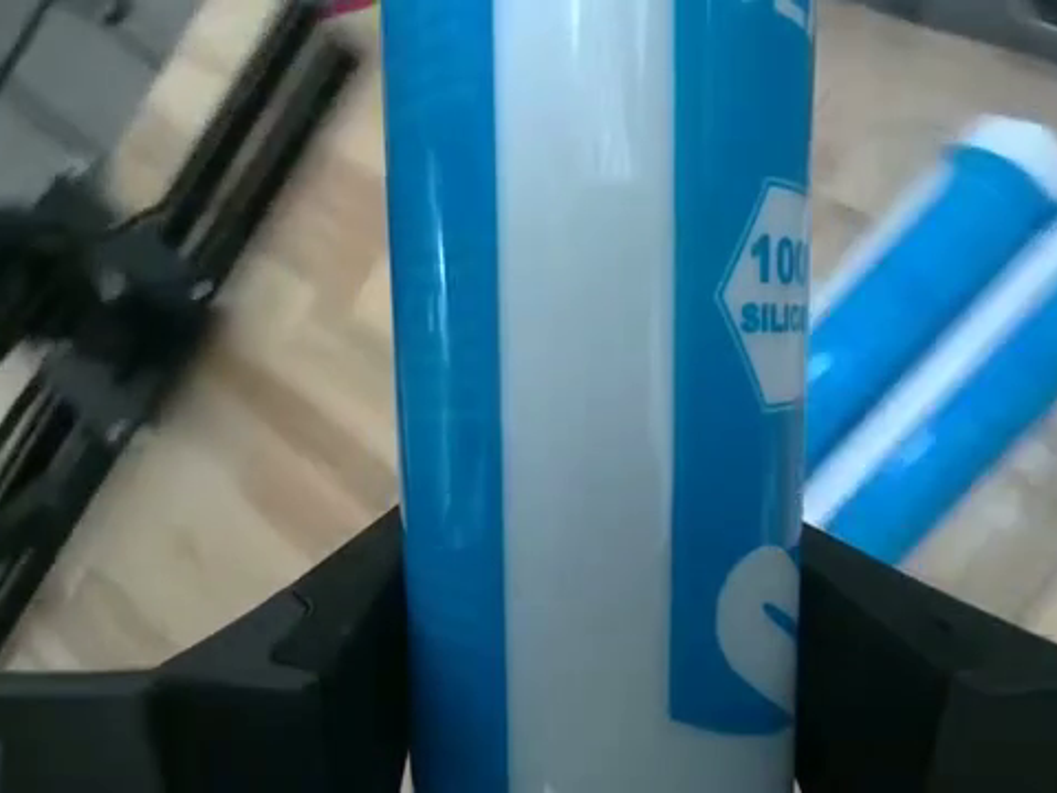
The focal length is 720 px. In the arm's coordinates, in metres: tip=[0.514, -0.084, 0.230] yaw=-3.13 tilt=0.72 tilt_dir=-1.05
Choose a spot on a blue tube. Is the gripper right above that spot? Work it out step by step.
Blue tube: pixel (970, 212)
Where the gripper would land: (586, 520)
Gap right in the picture ≈ 0.097 m
Gap up in the picture ≈ 0.129 m
Picture right, in the arm's axes = (cos(yaw), sin(yaw)) = (cos(-3.13), sin(-3.13)) = (-1.000, -0.012)
Picture up, in the arm's axes = (-sin(yaw), cos(yaw)) = (0.012, -1.000)
Move = gap right * picture right + gap up * picture up = 0.097 * (-1.000, -0.012) + 0.129 * (0.012, -1.000) = (-0.095, -0.130) m
New position = tip + move = (0.514, -0.084) + (-0.095, -0.130) = (0.419, -0.214) m
Length of the move = sqrt((-0.095)^2 + (-0.130)^2) = 0.161 m
Lined up (within 0.02 m)? 0.161 >= 0.02, so no
